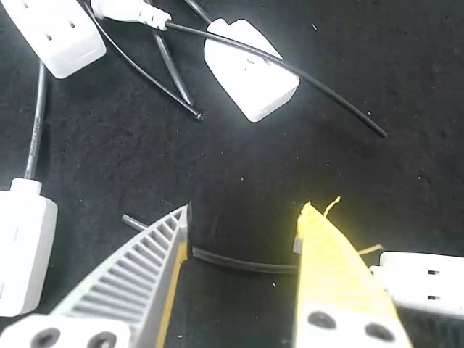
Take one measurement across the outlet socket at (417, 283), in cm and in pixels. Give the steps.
True size ≈ 2.7 cm
Endpoints: (415, 310), (421, 253)
Size in the image = √((421 − 415)² + (310 − 253)²) = 57 px
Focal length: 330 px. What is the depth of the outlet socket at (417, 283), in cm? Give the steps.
Depth = focal length × true size ÷ size in the image = 330 × 2.7 ÷ 57 = 15.6 cm
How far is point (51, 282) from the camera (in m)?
0.150
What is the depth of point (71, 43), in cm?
15.0
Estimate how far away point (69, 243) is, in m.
0.155
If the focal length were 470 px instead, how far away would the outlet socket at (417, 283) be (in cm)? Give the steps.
Depth = focal length × true size ÷ size in the image = 470 × 2.7 ÷ 57 = 22.3 cm
